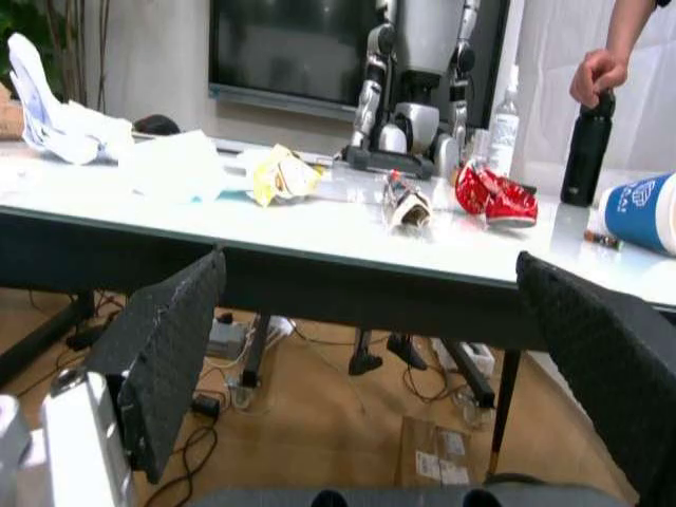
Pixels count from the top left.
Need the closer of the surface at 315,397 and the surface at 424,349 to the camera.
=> the surface at 315,397
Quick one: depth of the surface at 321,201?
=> approximately 1.4 feet
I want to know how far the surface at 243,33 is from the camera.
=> approximately 7.8 feet
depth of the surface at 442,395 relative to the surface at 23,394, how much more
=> approximately 1.3 feet
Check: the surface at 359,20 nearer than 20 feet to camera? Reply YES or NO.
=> YES
